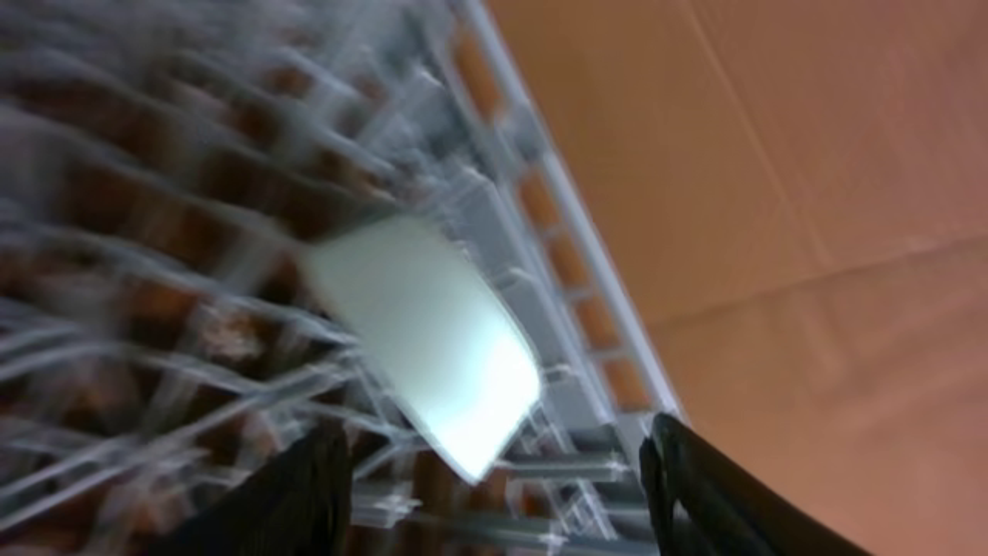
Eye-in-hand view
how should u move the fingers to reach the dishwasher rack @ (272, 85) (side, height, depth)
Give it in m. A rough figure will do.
0.12 to the left / 0.05 up / 0.22 forward
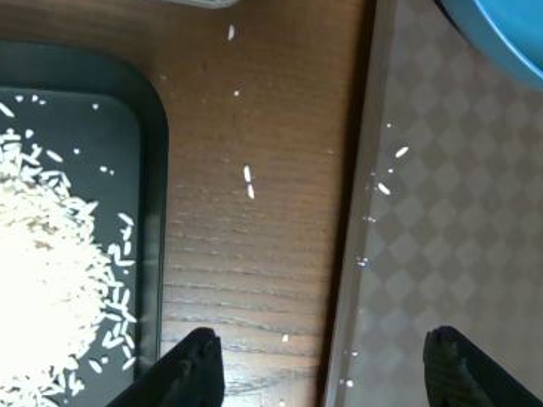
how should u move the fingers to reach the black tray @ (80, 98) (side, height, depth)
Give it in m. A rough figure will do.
0.09 to the left / 0.02 up / 0.11 forward
